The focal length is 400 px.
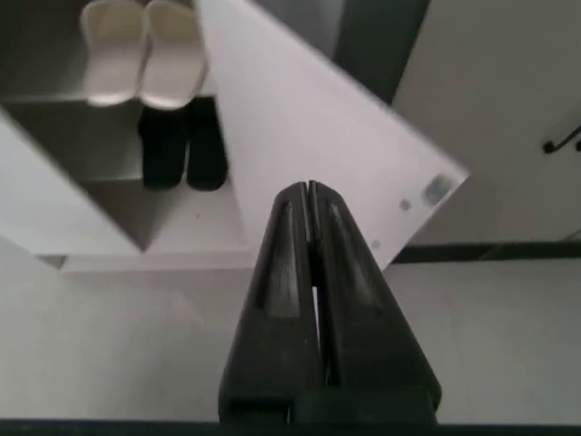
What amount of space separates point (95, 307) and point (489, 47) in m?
1.028

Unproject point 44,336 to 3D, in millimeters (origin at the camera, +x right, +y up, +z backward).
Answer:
(-634, -303, -993)

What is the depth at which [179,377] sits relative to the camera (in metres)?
0.975

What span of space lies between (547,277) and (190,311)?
0.968 m

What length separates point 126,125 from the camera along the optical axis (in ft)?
2.680

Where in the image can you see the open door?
[317,133]

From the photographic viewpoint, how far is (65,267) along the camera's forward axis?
3.468ft

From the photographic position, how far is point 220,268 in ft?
3.461

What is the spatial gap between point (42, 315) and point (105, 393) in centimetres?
26.6

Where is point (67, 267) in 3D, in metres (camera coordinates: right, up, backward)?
(-0.609, -0.133, -1.056)

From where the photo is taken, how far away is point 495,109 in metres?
0.465

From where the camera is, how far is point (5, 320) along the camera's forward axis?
1.003 m

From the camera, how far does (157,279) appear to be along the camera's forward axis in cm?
103.6

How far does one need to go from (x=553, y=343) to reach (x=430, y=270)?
0.356 meters

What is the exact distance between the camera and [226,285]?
1.040m
